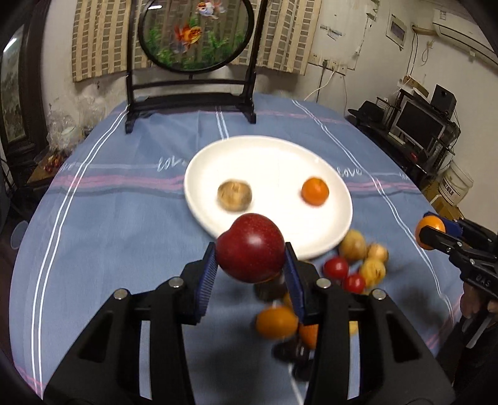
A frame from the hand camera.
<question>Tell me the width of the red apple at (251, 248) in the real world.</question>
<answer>My estimate is 1.6 inches.</answer>
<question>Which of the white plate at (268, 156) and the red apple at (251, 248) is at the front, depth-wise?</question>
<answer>The red apple is closer.</answer>
